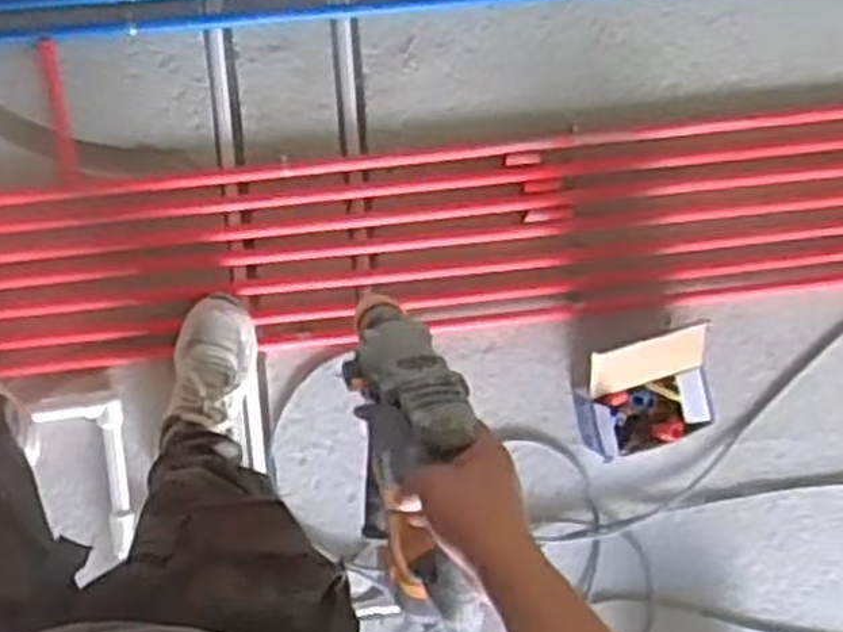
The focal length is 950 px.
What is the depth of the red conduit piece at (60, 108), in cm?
130.6
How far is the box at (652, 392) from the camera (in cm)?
146.4
